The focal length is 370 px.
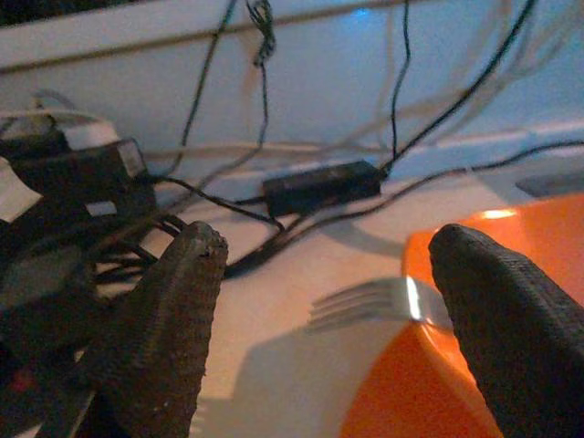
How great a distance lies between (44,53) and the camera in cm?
40.4

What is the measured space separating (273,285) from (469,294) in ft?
0.722

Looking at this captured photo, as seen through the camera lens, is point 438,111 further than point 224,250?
Yes

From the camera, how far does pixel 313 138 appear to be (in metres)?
0.444

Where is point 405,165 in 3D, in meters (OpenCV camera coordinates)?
(0.135, -0.063, 0.449)

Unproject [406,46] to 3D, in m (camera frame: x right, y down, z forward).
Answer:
(0.118, -0.181, 0.387)

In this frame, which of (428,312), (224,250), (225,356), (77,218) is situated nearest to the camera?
(224,250)

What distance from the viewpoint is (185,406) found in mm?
70

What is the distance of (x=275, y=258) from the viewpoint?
13.08 inches

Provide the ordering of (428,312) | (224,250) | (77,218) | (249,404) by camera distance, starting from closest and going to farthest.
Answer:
1. (224,250)
2. (428,312)
3. (249,404)
4. (77,218)

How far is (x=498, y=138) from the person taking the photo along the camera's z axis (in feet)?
1.427

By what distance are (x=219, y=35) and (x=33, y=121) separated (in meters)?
0.241

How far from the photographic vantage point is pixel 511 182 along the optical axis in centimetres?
41.5

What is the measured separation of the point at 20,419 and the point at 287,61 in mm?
369

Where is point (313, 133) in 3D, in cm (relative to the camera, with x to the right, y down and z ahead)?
(2.3, -10.0, 44.1)

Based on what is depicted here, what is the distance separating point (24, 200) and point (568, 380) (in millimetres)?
422

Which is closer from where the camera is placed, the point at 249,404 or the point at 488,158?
the point at 249,404

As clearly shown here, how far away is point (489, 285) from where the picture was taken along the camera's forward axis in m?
0.076

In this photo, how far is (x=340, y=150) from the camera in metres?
0.449

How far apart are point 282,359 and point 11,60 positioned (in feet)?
1.463

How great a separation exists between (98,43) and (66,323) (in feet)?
1.047

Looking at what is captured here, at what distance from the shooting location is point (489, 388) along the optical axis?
2.92 inches

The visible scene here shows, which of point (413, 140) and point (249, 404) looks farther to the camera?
point (413, 140)
